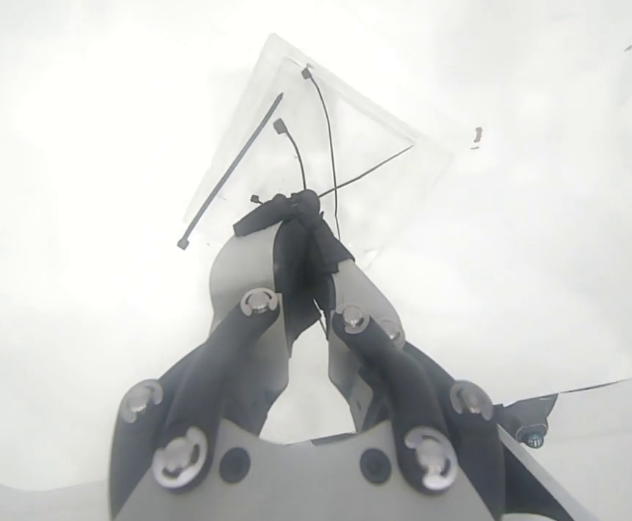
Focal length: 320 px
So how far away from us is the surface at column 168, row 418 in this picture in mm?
roughly 70 millimetres

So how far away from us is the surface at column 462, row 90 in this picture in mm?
roughly 165 millimetres

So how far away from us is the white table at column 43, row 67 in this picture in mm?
roughly 162 millimetres

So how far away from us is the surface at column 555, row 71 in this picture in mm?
roughly 161 millimetres

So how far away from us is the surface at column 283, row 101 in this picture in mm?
roughly 168 millimetres

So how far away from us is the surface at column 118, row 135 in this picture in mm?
roughly 177 millimetres

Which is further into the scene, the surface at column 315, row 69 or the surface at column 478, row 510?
the surface at column 315, row 69

